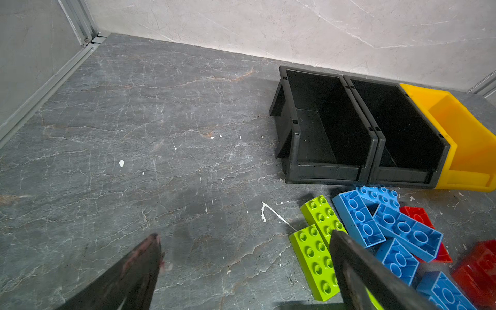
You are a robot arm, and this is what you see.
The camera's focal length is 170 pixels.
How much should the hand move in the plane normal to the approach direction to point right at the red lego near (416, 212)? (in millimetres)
To line the gripper up with the red lego near (416, 212) in its own frame, it should move 255 mm to the right and 109 mm down.
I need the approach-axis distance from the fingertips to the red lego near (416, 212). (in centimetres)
About 12.7 cm.
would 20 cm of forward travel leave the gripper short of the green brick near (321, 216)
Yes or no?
No.
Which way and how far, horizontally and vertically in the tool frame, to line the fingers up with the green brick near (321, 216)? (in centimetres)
Shift 9.8 cm to the right and 8.9 cm down.
